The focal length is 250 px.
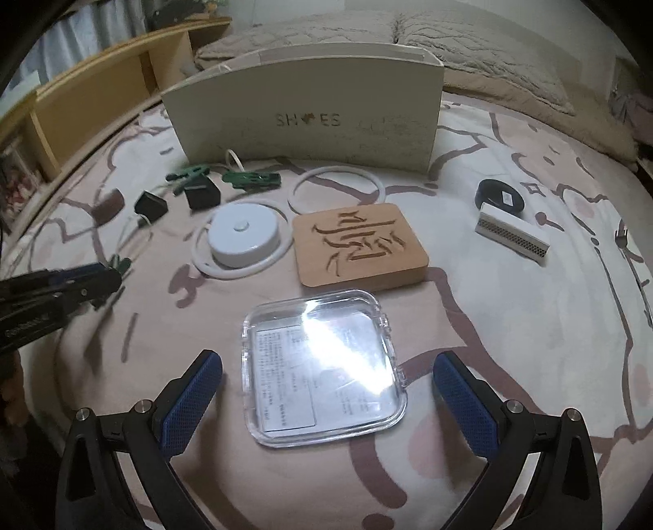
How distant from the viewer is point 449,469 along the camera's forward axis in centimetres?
8.2

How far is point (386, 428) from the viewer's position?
0.098 metres

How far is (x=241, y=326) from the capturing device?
132mm

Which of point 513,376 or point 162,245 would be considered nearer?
point 513,376

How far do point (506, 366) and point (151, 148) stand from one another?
0.540m

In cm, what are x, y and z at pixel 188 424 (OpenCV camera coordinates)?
(-5.1, 5.3, 7.1)

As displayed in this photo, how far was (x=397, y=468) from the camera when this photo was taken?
86 millimetres

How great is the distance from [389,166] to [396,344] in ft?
0.583

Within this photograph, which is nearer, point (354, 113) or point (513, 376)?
point (513, 376)

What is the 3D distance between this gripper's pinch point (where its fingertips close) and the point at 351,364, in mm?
18

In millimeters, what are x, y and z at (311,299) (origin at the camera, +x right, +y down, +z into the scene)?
(-9, 10, 134)

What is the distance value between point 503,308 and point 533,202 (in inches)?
6.12

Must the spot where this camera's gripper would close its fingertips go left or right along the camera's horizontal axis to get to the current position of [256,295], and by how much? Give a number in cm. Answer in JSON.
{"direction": "left", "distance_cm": 4.4}

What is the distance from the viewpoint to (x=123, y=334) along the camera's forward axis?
128 mm

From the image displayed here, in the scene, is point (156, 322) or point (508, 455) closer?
point (508, 455)

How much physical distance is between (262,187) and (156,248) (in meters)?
0.107

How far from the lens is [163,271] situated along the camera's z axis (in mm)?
158

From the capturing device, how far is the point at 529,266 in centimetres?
14.7

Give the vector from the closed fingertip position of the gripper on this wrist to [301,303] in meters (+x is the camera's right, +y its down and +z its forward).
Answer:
(-0.016, -0.024, 0.006)

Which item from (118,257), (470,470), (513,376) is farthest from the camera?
(118,257)

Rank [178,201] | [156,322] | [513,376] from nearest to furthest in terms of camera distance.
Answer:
1. [513,376]
2. [156,322]
3. [178,201]

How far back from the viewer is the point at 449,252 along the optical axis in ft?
0.519

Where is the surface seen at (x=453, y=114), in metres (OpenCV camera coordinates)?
(0.204, -0.272, 0.310)

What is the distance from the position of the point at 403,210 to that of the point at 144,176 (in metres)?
0.341

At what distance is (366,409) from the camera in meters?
0.102

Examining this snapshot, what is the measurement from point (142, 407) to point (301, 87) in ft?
0.795

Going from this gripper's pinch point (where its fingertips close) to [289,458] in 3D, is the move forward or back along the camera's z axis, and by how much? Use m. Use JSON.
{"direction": "back", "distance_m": 0.038}
